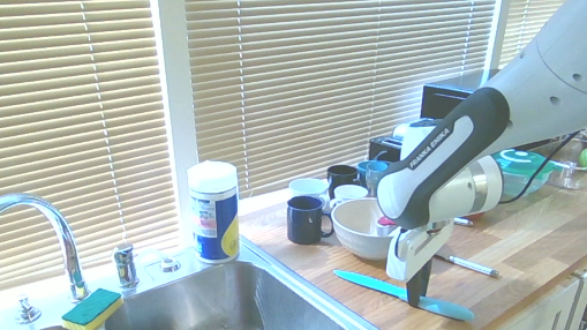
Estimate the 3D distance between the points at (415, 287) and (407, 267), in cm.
10.7
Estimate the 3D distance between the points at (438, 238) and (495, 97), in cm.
39.4
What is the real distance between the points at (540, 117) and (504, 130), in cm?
3.4
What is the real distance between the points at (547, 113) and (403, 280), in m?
0.37
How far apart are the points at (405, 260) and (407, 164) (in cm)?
19.8
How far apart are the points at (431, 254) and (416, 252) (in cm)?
6.5
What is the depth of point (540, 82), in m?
0.47
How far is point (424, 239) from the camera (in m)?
0.79
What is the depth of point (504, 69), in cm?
50.7
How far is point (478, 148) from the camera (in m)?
0.52
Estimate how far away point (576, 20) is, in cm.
42.0
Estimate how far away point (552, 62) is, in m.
0.45
